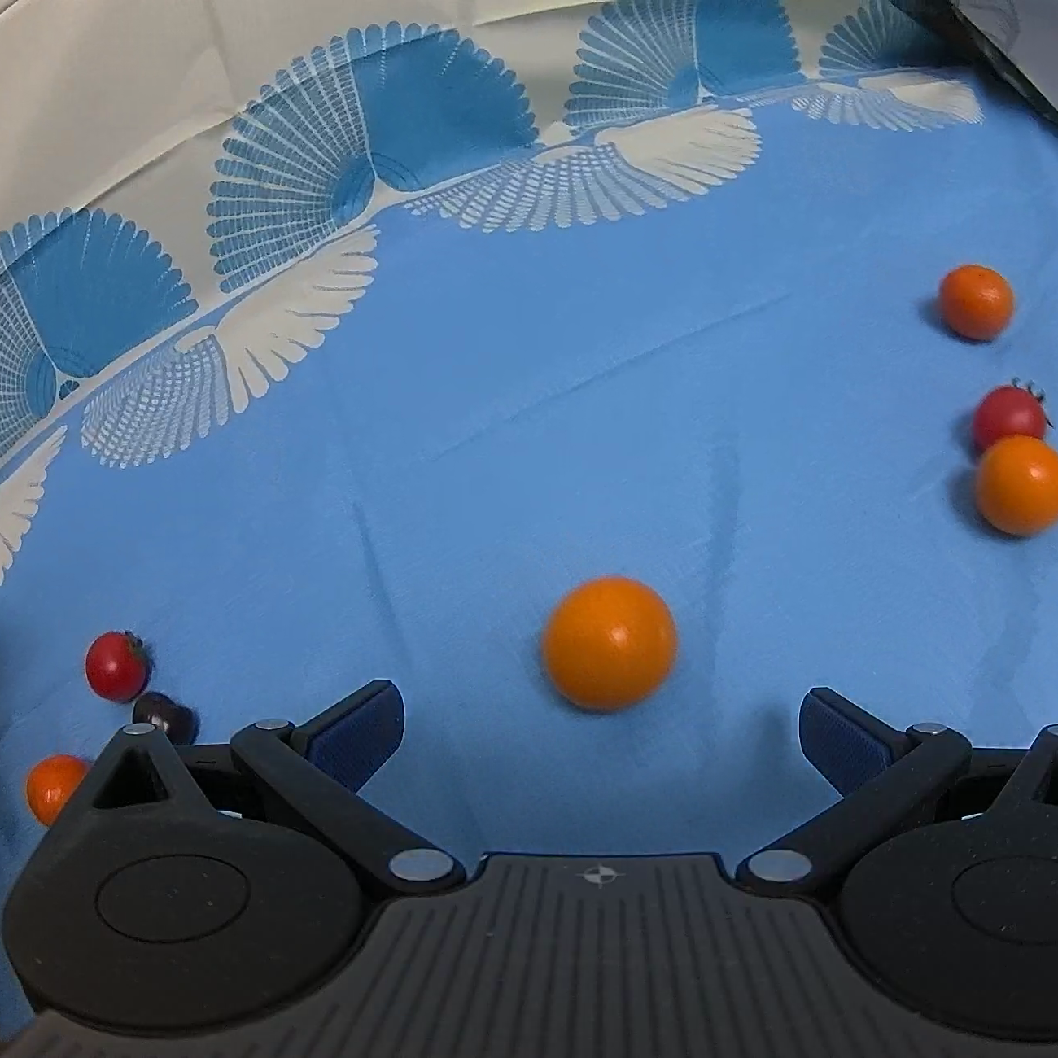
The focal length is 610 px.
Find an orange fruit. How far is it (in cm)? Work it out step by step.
Pixel: (609, 637)
Edge pixels: (548, 673), (669, 612)
Span in the image = sqrt((669 - 548)**2 + (673 - 612)**2) = 136 px
Actual span ~ 3.7 cm
Distance = focal length * actual span / span in the image = 610 * 3.7 / 136 = 16.6 cm
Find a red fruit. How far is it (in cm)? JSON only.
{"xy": [117, 666], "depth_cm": 19.6}
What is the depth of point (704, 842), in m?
0.148
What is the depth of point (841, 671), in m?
0.168
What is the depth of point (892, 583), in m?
0.180
